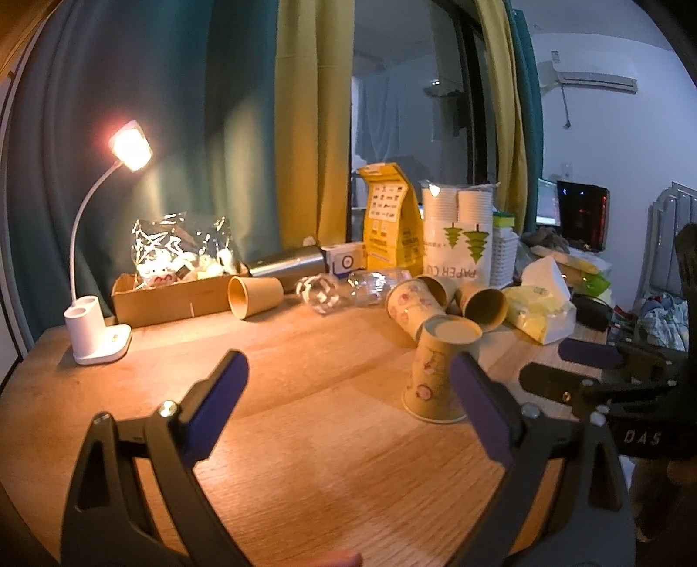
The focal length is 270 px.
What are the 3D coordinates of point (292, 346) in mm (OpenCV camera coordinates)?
(-71, 82, 341)

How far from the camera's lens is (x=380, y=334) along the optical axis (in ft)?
1.232

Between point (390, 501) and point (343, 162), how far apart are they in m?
0.590

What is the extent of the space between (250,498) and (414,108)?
180.5 centimetres

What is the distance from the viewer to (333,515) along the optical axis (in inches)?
5.01

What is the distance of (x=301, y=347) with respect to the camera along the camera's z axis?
34.1 cm

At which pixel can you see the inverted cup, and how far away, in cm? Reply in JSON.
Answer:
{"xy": [436, 371], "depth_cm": 20.3}

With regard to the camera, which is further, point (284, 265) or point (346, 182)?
point (346, 182)

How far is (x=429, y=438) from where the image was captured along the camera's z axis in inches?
7.63

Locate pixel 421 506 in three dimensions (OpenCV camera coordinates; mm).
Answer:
(51, 151, 131)

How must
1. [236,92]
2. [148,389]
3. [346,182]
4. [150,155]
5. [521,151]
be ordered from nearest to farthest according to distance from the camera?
[148,389] < [150,155] < [236,92] < [346,182] < [521,151]

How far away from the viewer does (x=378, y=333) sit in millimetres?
382

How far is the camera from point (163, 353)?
0.293 meters

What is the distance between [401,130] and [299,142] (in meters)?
1.219

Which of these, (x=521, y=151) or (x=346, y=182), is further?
(x=521, y=151)

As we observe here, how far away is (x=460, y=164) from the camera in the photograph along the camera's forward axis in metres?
1.223

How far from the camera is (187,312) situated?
396 millimetres

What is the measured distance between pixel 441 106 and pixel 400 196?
1.258 metres
